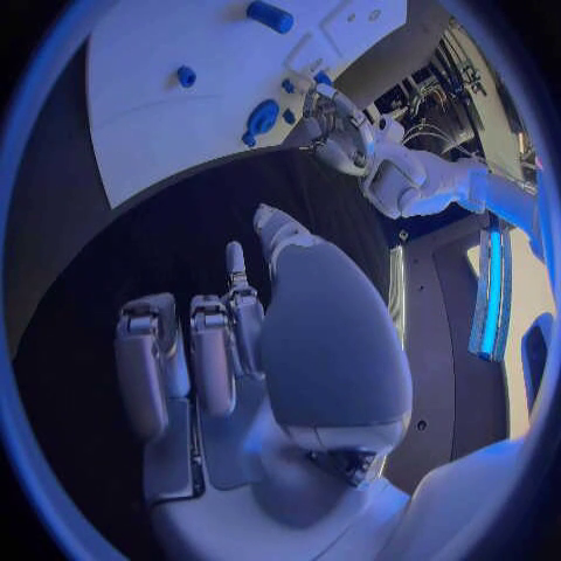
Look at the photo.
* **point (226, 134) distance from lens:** 20.1 centimeters
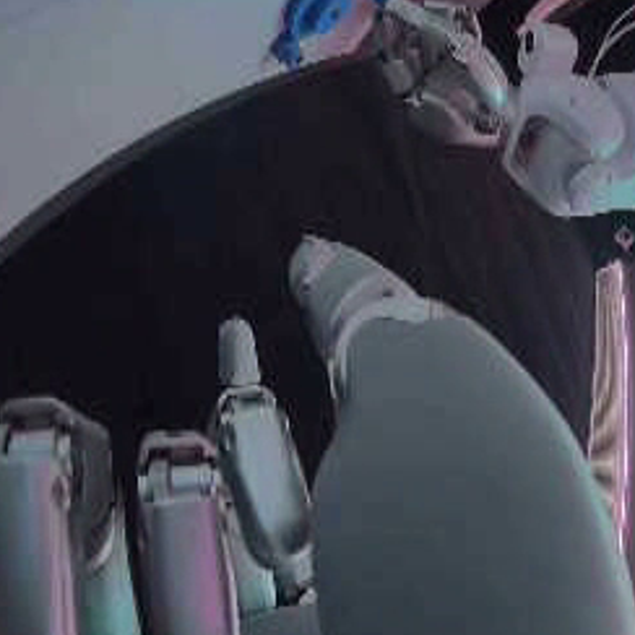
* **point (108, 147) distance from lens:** 18.9 centimeters
